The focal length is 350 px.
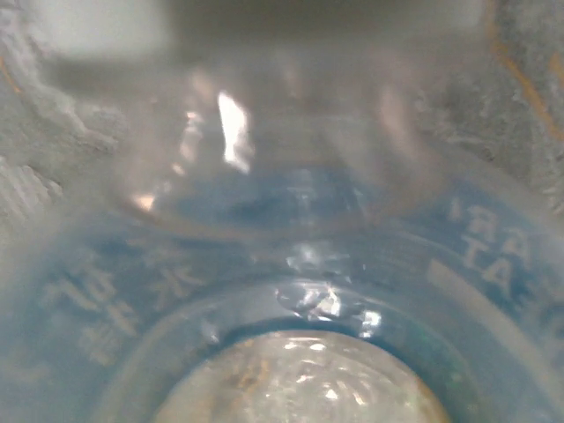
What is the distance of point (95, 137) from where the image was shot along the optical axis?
0.224 feet

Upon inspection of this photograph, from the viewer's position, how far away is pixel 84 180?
0.07m

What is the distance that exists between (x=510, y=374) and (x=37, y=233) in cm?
10.3

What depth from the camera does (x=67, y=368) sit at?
70 millimetres

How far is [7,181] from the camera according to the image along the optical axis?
68 mm

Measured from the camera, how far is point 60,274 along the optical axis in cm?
7.3

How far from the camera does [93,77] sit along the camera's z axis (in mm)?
61

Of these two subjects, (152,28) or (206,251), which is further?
(206,251)

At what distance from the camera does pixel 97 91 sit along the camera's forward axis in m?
0.06

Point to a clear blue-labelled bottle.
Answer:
(291, 264)

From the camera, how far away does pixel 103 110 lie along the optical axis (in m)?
0.07

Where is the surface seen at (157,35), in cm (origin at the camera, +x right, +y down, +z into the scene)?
(-2.2, -3.0, 5.9)

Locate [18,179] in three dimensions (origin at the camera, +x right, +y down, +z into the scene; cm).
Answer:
(-5.4, -0.7, 6.9)

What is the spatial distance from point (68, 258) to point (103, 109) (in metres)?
0.03
